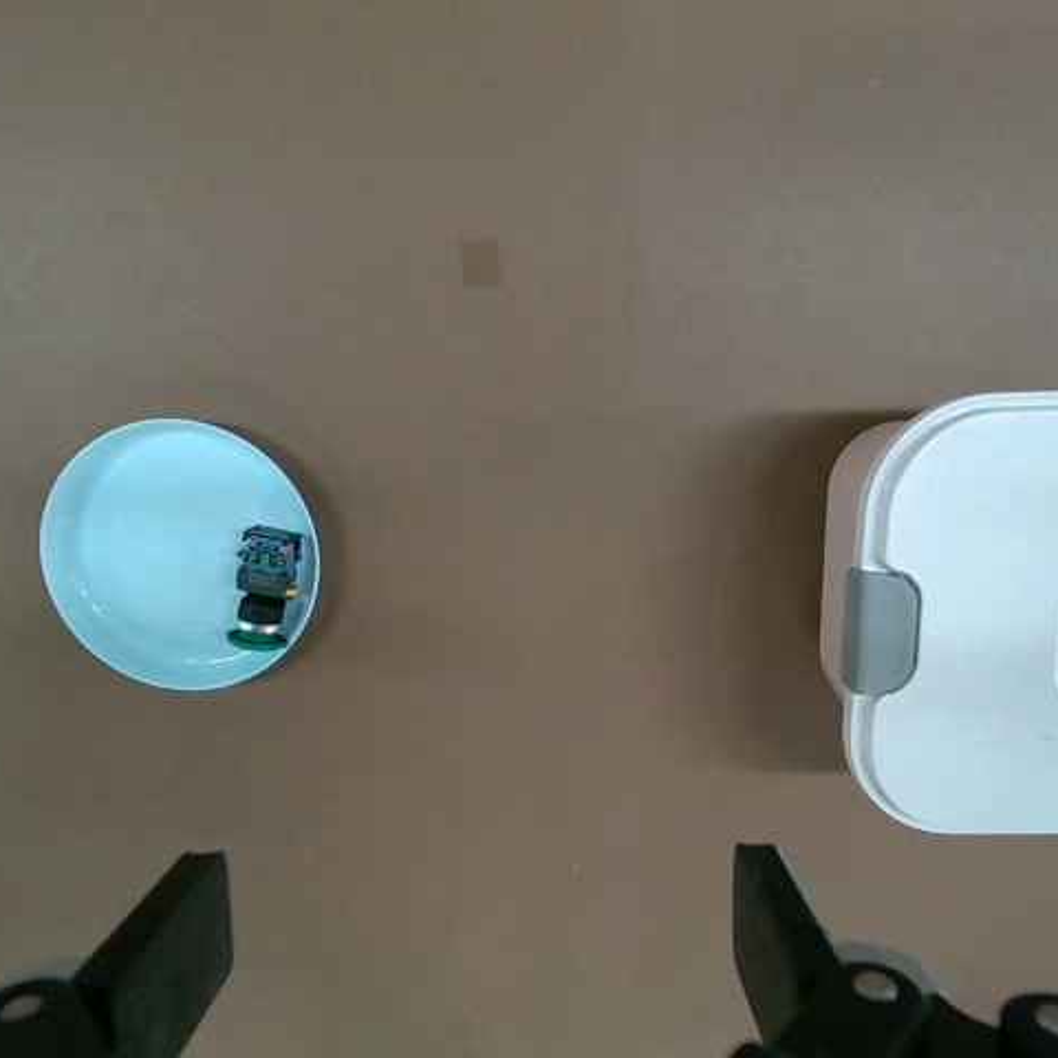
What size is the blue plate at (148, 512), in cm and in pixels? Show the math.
Physical size ≈ 18.6 cm
Edge pixels: (79, 454), (281, 656)
Apparent size = sqrt((281 - 79)^2 + (656 - 454)^2) = 286 px
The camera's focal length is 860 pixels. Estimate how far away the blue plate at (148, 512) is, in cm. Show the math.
Depth = focal length * physical size / apparent size = 860 * 18.6 / 286 = 55.9 cm
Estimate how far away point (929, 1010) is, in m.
0.10
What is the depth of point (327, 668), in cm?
59.9
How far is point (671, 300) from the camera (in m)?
0.55
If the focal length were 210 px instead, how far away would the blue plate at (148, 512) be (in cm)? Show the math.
Depth = focal length * physical size / apparent size = 210 * 18.6 / 286 = 13.7 cm
